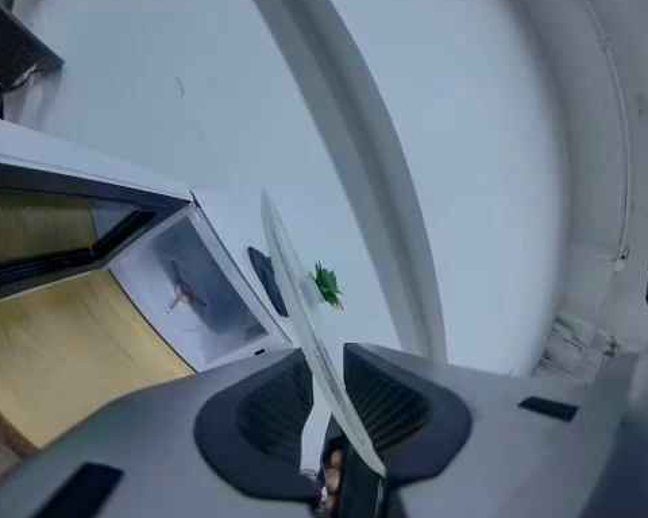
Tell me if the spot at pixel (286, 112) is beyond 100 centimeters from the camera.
No
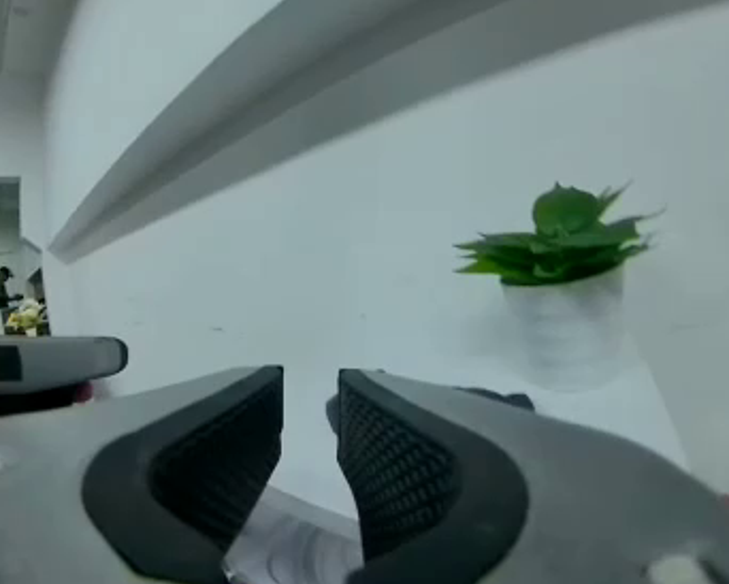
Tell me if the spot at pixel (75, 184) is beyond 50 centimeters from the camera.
Yes
